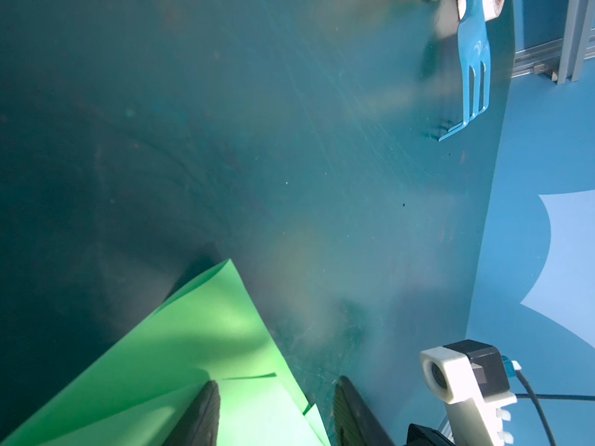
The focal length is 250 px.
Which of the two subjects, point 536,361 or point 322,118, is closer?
point 322,118

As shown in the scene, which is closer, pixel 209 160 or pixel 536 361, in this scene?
pixel 209 160

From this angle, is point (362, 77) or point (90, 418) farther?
point (362, 77)

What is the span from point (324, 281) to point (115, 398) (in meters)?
0.102

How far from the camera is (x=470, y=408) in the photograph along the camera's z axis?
0.588 feet

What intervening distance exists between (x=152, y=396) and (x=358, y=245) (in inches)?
5.14

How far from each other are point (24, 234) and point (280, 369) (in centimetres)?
10.7

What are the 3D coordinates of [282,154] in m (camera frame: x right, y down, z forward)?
(-0.007, -0.027, 0.108)

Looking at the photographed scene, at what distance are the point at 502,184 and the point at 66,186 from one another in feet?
2.297

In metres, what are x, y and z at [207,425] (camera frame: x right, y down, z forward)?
(-0.027, 0.056, 0.069)

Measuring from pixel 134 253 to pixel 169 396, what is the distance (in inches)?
1.85

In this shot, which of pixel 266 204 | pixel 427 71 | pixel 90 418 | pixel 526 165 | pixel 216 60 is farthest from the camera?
pixel 526 165

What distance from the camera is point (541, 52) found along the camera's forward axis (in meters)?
0.527

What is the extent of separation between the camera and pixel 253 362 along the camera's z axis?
104 mm

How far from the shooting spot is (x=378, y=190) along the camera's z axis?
0.177 m

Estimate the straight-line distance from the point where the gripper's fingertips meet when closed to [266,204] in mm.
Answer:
65

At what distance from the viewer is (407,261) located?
0.235m

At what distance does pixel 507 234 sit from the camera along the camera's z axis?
0.549 m

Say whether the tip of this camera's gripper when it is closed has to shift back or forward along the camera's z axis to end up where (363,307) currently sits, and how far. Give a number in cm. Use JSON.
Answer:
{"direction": "forward", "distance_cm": 8.9}

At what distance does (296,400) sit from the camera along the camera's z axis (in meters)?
0.129

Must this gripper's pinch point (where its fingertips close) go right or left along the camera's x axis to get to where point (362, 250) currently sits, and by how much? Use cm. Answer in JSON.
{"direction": "right", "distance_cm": 5.1}

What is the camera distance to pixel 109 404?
0.065 m

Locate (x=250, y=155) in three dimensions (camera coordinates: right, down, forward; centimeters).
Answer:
(-1.8, -2.4, 9.6)

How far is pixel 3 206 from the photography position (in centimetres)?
4.8

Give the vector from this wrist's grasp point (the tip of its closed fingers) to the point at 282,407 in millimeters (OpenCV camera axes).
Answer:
(1, 31, 30)

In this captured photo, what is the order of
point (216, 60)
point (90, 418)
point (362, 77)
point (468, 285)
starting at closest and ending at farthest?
point (90, 418)
point (216, 60)
point (362, 77)
point (468, 285)

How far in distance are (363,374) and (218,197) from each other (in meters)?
0.175
